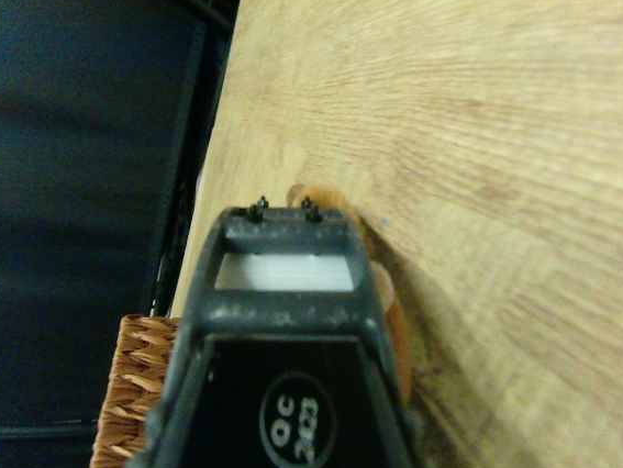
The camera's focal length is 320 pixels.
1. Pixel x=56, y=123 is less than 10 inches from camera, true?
No.
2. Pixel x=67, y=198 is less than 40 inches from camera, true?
Yes.
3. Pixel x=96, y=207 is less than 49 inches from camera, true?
Yes.
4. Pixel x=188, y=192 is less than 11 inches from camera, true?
No.
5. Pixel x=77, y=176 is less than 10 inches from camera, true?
No.
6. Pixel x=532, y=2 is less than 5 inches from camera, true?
Yes.
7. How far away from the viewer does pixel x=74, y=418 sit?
About 23.1 inches.
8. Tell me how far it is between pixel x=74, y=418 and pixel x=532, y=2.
About 32.2 inches.
